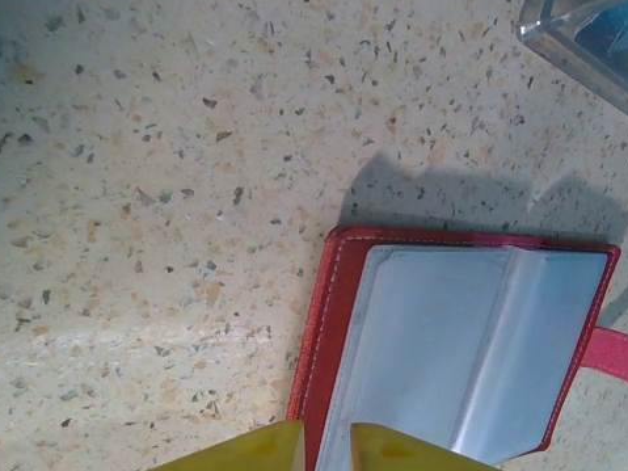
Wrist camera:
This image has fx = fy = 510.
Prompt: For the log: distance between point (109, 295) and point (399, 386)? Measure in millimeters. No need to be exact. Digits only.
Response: 95

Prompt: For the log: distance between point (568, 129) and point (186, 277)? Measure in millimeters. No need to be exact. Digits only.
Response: 144

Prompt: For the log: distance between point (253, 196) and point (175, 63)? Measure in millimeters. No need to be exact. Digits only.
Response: 34

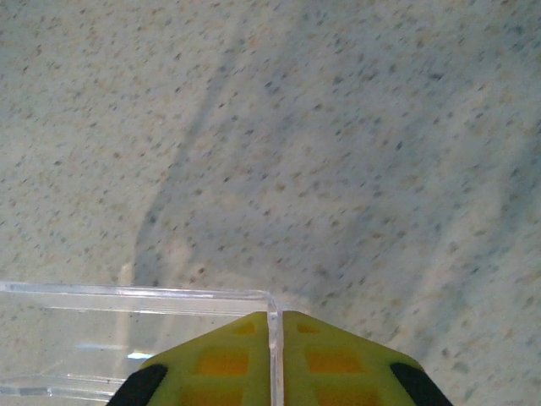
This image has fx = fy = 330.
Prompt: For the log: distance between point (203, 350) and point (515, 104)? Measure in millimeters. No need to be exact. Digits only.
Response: 143

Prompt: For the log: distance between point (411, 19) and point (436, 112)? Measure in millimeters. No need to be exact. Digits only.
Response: 43

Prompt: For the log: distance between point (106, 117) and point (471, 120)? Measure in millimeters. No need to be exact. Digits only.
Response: 177

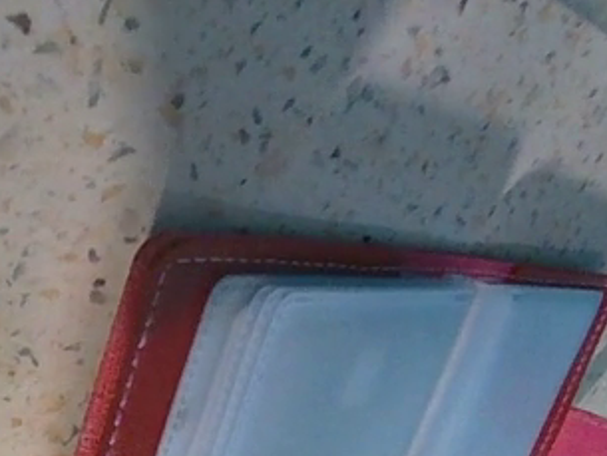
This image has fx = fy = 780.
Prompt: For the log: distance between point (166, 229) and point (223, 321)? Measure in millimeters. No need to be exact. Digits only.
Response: 15

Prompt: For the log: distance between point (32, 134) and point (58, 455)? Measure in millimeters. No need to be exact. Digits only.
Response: 46

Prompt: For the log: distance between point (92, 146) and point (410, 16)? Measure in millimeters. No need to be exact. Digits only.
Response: 56

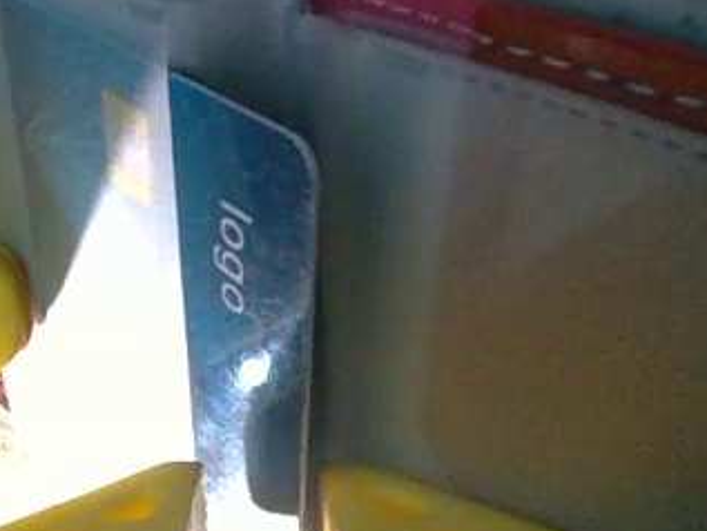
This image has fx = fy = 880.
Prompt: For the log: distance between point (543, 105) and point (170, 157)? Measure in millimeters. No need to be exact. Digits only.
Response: 41

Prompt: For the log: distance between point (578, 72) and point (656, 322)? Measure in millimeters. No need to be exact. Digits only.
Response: 19

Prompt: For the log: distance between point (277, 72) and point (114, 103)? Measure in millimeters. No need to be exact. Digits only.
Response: 23

